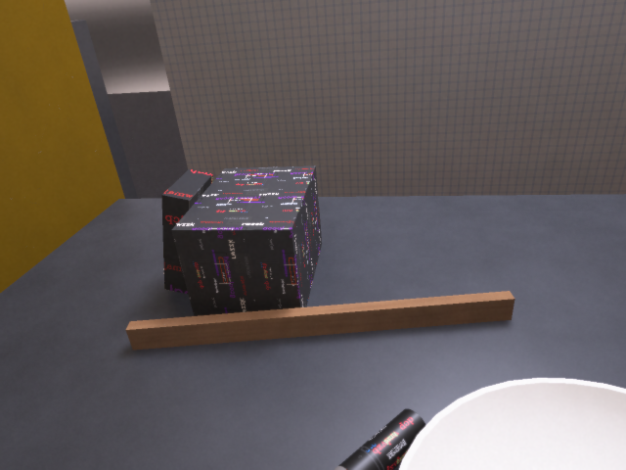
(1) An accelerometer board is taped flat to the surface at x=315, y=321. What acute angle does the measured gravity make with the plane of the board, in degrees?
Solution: 0
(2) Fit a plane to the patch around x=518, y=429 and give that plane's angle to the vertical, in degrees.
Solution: 50
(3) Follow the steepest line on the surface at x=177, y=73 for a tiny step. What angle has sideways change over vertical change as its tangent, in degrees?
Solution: 0
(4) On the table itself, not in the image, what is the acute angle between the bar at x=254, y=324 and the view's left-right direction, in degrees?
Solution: 1
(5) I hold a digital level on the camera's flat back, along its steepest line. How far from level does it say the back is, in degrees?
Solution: 61
